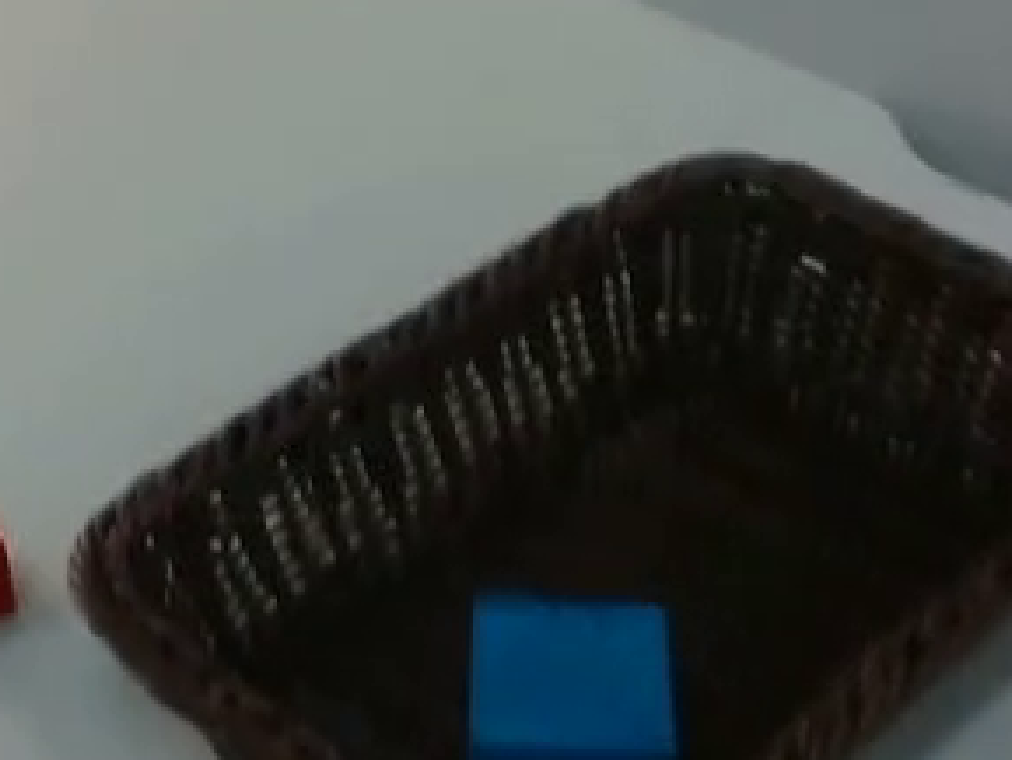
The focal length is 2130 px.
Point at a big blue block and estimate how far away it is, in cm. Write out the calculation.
Position in the image: (576, 747)
Opposite edges: (472, 735), (675, 741)
Apparent size = sqrt((675 - 472)^2 + (741 - 735)^2) = 203 px
Real size ≈ 4.8 cm
Depth = focal length * real size / apparent size = 2130 * 4.8 / 203 = 50.4 cm
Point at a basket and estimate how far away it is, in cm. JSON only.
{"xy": [740, 397], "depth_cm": 70.0}
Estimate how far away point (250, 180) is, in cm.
81.5
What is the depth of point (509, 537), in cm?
64.7
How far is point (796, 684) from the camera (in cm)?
60.2
